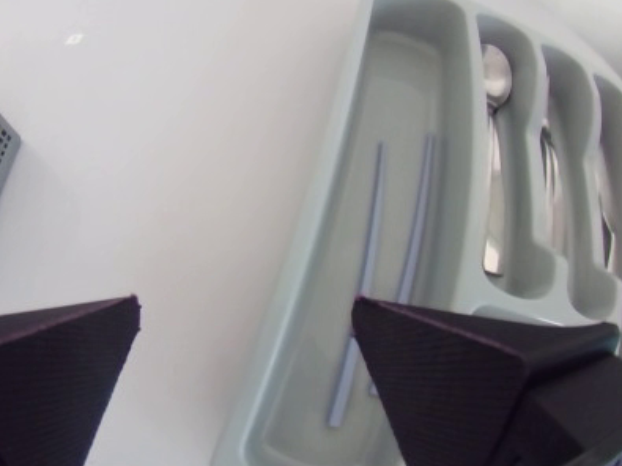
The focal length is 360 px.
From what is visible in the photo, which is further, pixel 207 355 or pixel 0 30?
pixel 0 30

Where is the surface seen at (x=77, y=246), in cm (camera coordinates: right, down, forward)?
(-14.8, 1.0, 19.5)

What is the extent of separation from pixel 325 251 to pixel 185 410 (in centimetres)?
12.1

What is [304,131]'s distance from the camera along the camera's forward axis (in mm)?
240

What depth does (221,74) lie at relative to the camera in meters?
0.254

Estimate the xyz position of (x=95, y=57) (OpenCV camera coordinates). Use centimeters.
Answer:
(-19.4, -16.3, 25.7)

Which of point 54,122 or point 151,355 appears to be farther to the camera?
point 54,122

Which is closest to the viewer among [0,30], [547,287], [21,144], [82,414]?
[82,414]

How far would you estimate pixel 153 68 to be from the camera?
0.831ft

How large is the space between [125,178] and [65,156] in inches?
2.42

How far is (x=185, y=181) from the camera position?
0.715 ft

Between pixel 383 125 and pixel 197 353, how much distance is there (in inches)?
7.64

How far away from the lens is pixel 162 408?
0.169 m

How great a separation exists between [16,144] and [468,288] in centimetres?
33.3

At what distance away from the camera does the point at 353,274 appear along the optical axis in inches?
8.11

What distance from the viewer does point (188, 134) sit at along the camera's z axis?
23.2cm

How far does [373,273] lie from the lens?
20.7 cm

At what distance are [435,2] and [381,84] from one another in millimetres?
90

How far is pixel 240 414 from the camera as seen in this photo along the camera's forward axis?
14.2 centimetres

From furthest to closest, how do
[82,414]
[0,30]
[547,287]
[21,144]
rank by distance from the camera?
[0,30] > [21,144] > [547,287] > [82,414]

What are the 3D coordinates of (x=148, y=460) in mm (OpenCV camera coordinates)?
(-84, 130, 156)

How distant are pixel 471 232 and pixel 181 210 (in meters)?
0.168

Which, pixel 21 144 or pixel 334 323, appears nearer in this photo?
pixel 334 323
